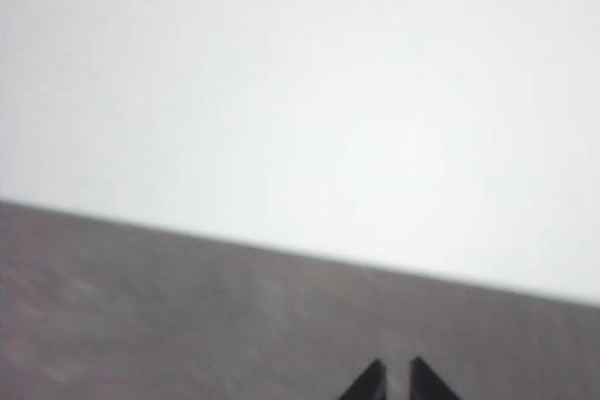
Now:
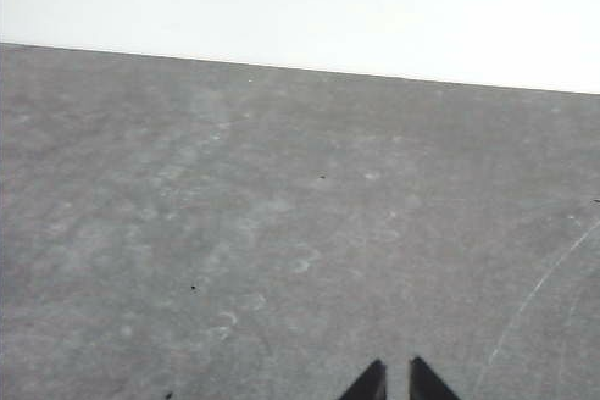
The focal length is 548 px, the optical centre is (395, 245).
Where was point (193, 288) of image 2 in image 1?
out of view
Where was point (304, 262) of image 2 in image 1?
out of view
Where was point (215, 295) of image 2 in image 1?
out of view
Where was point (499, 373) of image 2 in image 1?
out of view
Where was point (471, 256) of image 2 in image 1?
out of view
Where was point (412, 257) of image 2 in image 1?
out of view
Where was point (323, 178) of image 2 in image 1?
hidden
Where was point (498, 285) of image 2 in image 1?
out of view
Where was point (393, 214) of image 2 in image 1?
out of view
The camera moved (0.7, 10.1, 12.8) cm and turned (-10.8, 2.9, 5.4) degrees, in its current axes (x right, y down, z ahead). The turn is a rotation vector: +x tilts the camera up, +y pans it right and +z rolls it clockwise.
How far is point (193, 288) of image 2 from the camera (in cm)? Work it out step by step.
Same point in image 1: out of view, so can't triangulate
Estimated depth ~ 32.4 cm
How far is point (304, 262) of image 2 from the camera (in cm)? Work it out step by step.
Same point in image 1: out of view, so can't triangulate
Estimated depth ~ 35.0 cm
